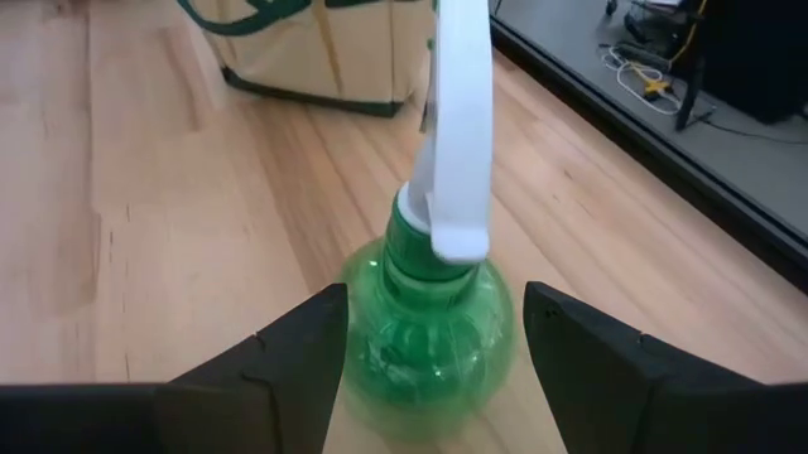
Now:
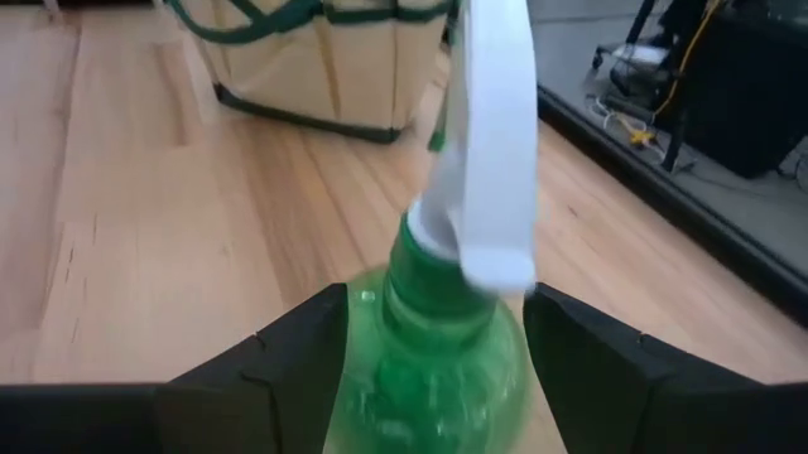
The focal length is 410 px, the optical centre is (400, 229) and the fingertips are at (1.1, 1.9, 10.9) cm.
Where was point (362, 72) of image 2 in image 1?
[362, 50]
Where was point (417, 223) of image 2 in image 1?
[405, 205]
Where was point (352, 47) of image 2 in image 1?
[350, 27]
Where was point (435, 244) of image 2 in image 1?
[420, 222]
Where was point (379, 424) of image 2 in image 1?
[388, 369]
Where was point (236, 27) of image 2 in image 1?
[241, 17]
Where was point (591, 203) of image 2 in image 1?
[587, 166]
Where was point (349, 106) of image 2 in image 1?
[350, 83]
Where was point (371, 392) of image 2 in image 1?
[379, 344]
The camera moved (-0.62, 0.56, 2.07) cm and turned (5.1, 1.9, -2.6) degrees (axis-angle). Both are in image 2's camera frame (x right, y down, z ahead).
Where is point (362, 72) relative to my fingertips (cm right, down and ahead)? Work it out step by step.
Same point in image 1: (362, 50)
Lens distortion: small
Without the rotation = (362, 50) rotated by (-5.1, -1.9, 2.6) degrees = (357, 90)
Shift in y = 90 - 72 = 18 px
Pixels from centre = 90 - 229 = -139 px
Depth = (focal length * move down - pixels from centre * move ahead) / shift = (410 * 0.56 - (-139) * 2.07) / 18 = (229.6 - (-287.73)) / 18 = 517.33 / 18 = 28.7 cm
Right of the camera = (x - centre x) * depth / focal length = (362 - 400) * 28.7 / 410 = -2.7 cm
Down from the camera = (y - centre y) * depth / focal length = (72 - 229) * 28.7 / 410 = -11.0 cm
Offset = (right, down, depth) - fingertips = (-2.7, -11.0, 28.7) - (1.1, 1.9, 10.9) = (-3.8, -12.9, 17.8) cm
If I closed now, would that point be between the fingertips? no
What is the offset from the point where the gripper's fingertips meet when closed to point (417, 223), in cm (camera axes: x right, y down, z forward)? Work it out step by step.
Same point in image 1: (405, 205)
Lens distortion: small
Without the rotation = (405, 205) rotated by (-5.1, -1.9, 2.6) degrees = (392, 241)
Shift in x = 392 - 417 = -25 px
Pixels from centre = 392 - 400 = -8 px
Depth = (focal length * move right - pixels from centre * move ahead) / shift = (410 * (-0.62) - (-8) * 2.07) / (-25) = (-254.2 - (-16.56)) / (-25) = -237.64 / (-25) = 9.5 cm
Right of the camera = (x - centre x) * depth / focal length = (417 - 400) * 9.5 / 410 = 0.4 cm
Down from the camera = (y - centre y) * depth / focal length = (223 - 229) * 9.5 / 410 = -0.1 cm
Offset = (right, down, depth) - fingertips = (0.4, -0.1, 9.5) - (1.1, 1.9, 10.9) = (-0.7, -2.0, -1.4) cm
If I closed now, would that point be between the fingertips? no
